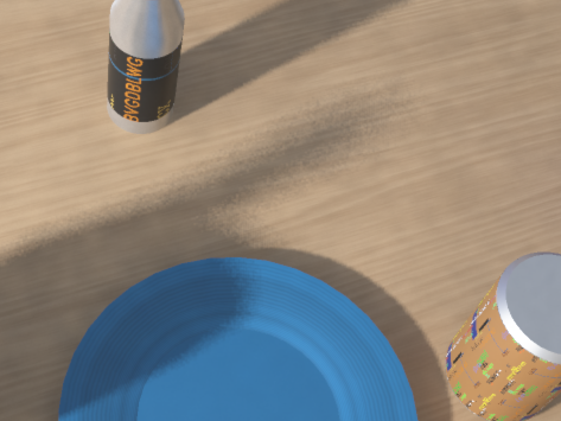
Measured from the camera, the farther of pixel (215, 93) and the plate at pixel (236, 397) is pixel (215, 93).
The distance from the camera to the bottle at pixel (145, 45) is 67.6 cm.
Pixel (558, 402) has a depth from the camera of 70.5 cm.
